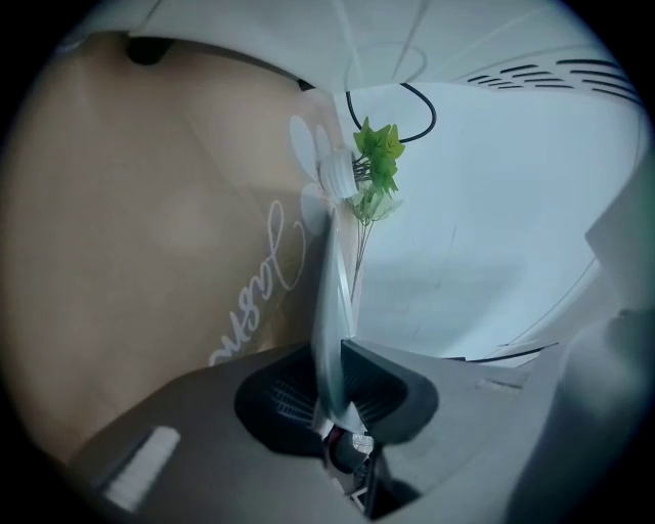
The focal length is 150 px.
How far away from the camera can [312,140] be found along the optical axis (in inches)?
6.15

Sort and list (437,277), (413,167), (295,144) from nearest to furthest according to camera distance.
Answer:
1. (295,144)
2. (413,167)
3. (437,277)

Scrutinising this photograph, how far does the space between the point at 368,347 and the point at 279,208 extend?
0.112 m

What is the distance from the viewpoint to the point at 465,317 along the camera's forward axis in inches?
27.21

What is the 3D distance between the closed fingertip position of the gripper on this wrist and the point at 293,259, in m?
0.069

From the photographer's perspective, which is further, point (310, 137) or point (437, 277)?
point (437, 277)

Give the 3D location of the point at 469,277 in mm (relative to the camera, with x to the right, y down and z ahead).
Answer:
(568, 57, 494)

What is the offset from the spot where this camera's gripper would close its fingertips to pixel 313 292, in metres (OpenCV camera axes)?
(-0.023, -0.024, 0.045)

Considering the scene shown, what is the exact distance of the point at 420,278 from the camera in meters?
0.564

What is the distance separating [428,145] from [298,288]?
406 millimetres

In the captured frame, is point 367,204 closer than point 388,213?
Yes

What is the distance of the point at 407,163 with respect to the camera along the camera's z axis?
0.304 meters

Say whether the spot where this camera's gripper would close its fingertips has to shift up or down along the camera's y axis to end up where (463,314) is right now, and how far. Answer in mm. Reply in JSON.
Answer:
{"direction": "down", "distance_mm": 231}

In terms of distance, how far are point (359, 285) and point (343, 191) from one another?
32.7 cm

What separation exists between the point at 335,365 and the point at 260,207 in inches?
4.39

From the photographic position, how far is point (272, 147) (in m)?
0.095

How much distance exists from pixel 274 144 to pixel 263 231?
0.072m

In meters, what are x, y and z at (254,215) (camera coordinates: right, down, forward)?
(-0.044, -0.029, 0.084)

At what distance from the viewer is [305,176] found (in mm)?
144

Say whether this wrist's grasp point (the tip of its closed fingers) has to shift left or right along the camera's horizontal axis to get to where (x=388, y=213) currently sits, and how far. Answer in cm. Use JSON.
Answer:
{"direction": "right", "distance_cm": 12.8}

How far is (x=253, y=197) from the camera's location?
8.2 cm

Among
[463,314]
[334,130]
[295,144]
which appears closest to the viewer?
[295,144]

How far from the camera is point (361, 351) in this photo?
0.263ft

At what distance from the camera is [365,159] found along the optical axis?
0.161 m

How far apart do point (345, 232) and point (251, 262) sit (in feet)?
0.689

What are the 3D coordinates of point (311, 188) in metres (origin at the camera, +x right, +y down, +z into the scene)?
(-0.018, -0.082, 0.157)
